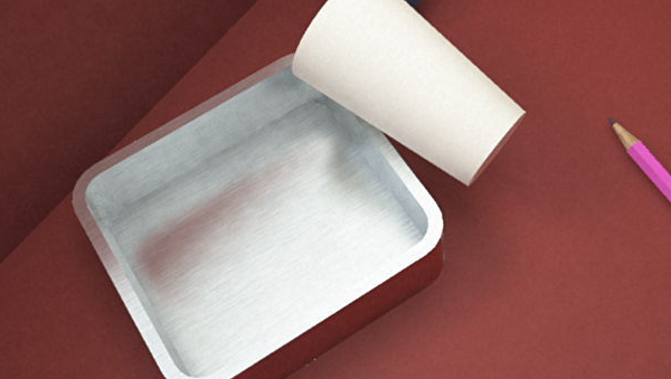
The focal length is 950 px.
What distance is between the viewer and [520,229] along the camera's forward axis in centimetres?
54.5

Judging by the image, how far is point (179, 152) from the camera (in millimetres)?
566

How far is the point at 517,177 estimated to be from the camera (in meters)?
0.560

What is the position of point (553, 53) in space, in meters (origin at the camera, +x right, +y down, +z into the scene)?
(0.137, -0.086, 0.595)

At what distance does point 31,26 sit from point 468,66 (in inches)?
8.79

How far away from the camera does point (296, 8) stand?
634 mm

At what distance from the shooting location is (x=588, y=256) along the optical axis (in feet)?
1.748

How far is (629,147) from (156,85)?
29.1cm

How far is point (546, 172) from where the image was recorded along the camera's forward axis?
559mm

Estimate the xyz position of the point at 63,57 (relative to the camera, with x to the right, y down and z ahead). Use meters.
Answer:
(-0.146, -0.071, 0.520)

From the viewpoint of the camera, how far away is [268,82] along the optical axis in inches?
22.02

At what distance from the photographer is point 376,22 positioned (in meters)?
0.488
